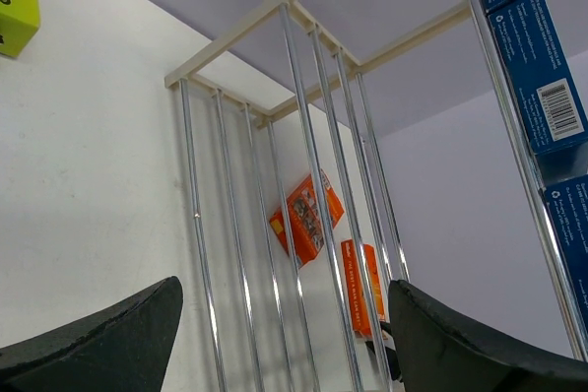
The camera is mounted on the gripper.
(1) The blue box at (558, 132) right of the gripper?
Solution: Yes
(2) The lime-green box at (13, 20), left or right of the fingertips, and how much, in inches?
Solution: My estimate is 9.0 in left.
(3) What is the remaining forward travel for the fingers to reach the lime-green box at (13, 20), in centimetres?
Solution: Roughly 24.6 cm.
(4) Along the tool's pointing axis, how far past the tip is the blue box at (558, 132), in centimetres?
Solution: 13.3 cm in the pointing direction.
